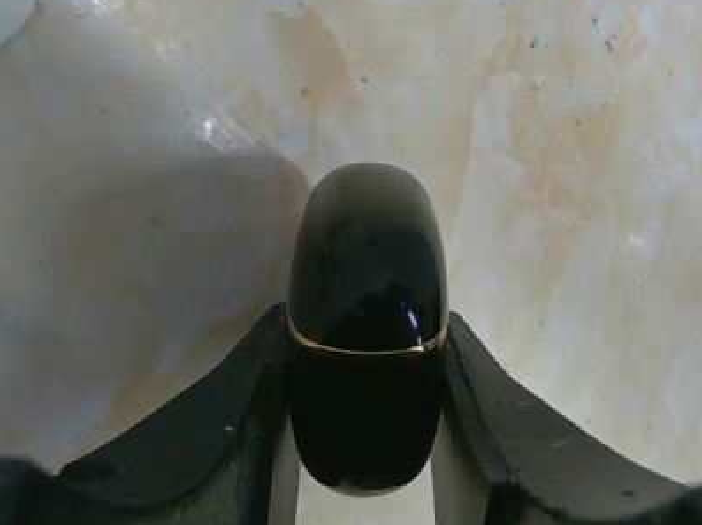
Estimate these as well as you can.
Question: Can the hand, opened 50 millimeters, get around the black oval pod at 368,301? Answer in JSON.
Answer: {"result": true}

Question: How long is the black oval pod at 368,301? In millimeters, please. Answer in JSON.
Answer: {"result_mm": 52}

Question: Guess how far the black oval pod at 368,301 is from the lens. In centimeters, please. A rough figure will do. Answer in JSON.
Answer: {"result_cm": 11}

